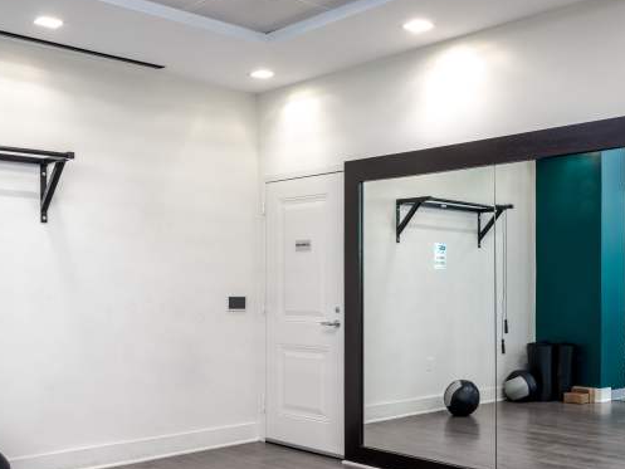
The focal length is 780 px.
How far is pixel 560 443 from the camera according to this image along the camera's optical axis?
4601 millimetres

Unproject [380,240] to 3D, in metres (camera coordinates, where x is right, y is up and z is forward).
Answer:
(0.49, -0.05, 5.51)

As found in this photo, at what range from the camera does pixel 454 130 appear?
4961mm

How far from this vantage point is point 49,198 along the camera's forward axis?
5.35 m

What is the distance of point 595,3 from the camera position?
4226 millimetres

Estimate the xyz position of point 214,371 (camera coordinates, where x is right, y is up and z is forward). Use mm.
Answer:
(-755, -1082, 6105)

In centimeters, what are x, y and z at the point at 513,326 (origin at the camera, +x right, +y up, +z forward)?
(126, -57, 474)

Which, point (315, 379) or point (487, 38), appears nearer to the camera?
point (487, 38)

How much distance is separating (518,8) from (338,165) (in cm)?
183

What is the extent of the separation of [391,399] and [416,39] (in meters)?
2.43

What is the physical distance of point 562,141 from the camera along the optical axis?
4.27m

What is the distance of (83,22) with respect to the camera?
490 centimetres

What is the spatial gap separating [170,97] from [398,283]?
88.5 inches

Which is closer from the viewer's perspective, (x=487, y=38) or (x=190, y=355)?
(x=487, y=38)

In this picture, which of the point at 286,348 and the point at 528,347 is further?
the point at 286,348

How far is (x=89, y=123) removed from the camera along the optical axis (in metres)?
5.68

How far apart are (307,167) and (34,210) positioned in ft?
6.42

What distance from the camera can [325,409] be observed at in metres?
5.80

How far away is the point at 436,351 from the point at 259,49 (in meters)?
2.34

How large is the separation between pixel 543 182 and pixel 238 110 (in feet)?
9.24

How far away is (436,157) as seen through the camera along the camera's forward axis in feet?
16.5
